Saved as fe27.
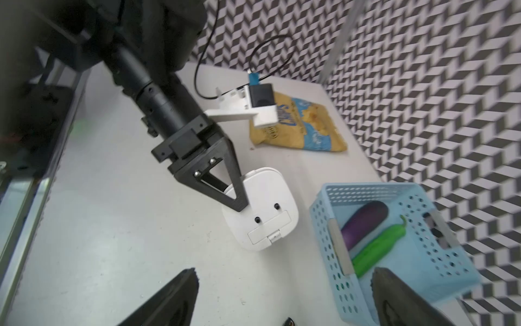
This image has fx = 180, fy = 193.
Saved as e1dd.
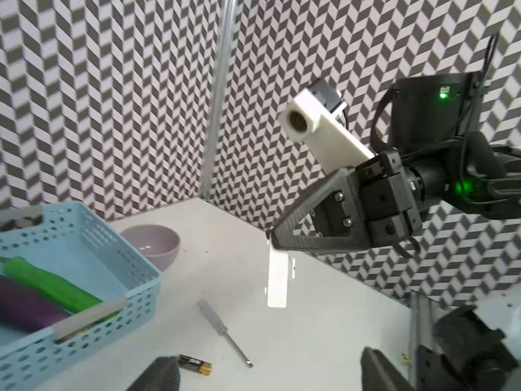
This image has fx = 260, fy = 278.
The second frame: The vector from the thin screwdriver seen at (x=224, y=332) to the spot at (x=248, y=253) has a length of 24.8 centimeters.
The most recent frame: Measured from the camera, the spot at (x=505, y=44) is 53.2 centimeters away.
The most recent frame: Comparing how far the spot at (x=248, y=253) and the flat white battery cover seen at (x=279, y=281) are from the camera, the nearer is the flat white battery cover seen at (x=279, y=281).
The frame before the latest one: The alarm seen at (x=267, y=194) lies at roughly 20.0 centimeters from the camera.
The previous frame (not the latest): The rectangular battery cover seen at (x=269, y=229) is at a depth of 19.9 centimeters.
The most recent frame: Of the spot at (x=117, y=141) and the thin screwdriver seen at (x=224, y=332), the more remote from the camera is the spot at (x=117, y=141).
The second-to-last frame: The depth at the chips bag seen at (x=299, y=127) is 52.8 centimeters.
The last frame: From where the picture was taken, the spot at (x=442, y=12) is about 56.2 centimeters away.
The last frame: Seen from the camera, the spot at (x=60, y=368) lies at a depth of 29.5 centimeters.
